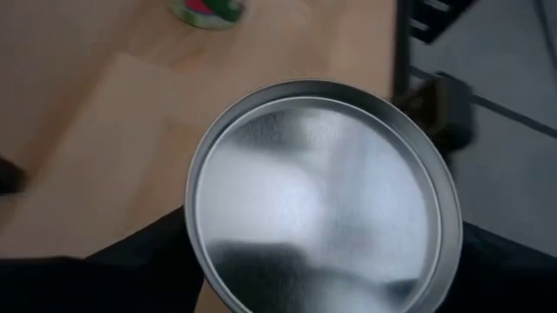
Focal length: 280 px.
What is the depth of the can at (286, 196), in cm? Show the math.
Real span ≈ 7.6 cm
Edge pixels: (185, 196), (457, 196)
Span in pixels = 457 - 185 = 272 px
Depth = focal length × real span / span in pixels = 280 × 7.6 / 272 = 7.8 cm
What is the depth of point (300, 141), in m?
0.085
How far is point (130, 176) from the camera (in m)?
0.159
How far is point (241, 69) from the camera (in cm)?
21.1
